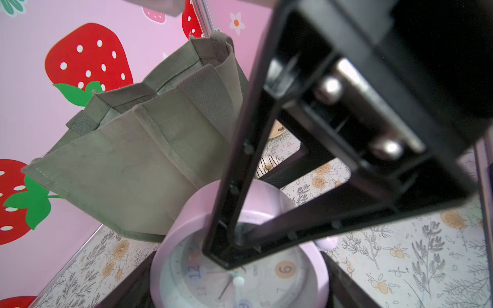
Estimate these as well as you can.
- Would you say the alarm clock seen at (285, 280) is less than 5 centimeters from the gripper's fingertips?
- yes
